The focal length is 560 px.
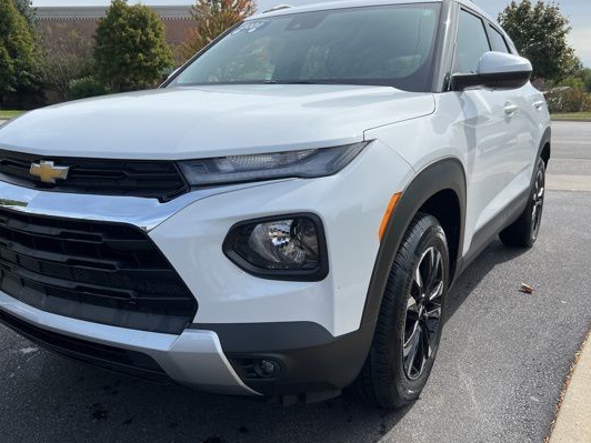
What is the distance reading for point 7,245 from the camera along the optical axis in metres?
2.10

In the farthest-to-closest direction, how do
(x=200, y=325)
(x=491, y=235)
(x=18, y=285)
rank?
(x=491, y=235)
(x=18, y=285)
(x=200, y=325)

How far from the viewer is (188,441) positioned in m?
2.25

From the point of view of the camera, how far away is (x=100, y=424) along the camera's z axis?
235 cm

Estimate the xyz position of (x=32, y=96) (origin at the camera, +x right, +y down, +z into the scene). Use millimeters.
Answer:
(-18629, -8901, 38687)

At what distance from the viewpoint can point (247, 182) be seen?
172 centimetres

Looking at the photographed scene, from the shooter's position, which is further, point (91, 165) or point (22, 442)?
point (22, 442)

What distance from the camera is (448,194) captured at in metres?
2.57

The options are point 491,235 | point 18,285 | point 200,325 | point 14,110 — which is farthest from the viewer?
point 14,110

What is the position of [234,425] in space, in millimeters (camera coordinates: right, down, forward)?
(-259, 874, 2358)

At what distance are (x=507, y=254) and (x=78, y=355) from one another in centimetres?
365

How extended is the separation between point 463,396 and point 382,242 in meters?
1.07

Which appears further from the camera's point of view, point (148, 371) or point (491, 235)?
point (491, 235)

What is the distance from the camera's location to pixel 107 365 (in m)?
1.95

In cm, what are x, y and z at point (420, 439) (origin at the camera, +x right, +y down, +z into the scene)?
(50, 88, 226)

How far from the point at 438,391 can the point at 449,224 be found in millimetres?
789

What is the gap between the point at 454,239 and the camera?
2.76 meters

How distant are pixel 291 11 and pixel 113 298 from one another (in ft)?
7.99

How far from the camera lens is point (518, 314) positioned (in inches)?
136

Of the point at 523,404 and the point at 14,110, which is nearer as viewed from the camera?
the point at 523,404

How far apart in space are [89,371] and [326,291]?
1.65 metres

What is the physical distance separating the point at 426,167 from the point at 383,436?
1102 mm

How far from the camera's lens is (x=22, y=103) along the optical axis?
127 ft
